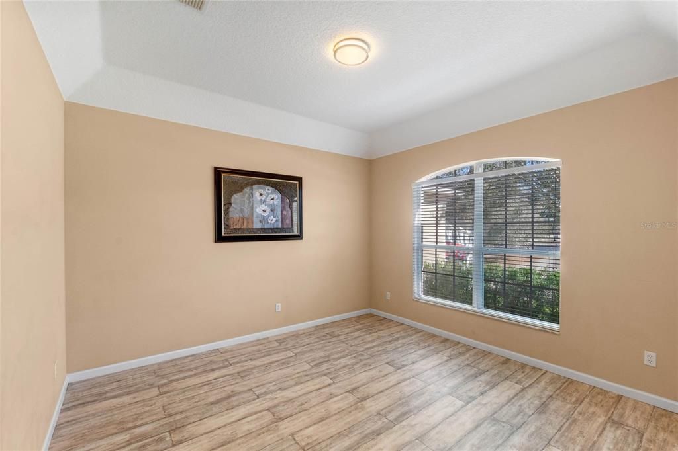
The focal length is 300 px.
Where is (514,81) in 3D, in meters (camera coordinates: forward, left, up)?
(2.97, -1.72, 1.42)

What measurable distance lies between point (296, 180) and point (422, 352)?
2642 millimetres

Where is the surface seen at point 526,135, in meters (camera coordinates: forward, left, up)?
(3.11, -1.93, 0.93)

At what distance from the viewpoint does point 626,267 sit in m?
2.52

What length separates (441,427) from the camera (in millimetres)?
2125

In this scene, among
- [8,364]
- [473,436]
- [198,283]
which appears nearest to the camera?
[8,364]

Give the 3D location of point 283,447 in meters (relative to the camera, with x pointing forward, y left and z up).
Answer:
(1.93, 0.35, -1.42)

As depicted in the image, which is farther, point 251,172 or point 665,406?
point 251,172

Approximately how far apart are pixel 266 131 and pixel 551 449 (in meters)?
3.94

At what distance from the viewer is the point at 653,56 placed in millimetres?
2262

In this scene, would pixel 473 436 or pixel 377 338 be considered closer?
pixel 473 436

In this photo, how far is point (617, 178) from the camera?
256cm

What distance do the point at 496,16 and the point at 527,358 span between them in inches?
122

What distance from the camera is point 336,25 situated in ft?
7.18

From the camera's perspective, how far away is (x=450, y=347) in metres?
3.53

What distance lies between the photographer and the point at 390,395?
2.53 m

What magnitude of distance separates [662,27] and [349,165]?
3.39 meters

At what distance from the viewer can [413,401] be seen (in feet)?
8.00

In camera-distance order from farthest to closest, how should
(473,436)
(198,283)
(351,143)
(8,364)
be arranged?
(351,143) > (198,283) > (473,436) > (8,364)

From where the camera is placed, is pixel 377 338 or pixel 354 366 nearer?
pixel 354 366

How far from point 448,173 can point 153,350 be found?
3.98m

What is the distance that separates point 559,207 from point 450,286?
5.13ft

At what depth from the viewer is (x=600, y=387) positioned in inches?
103
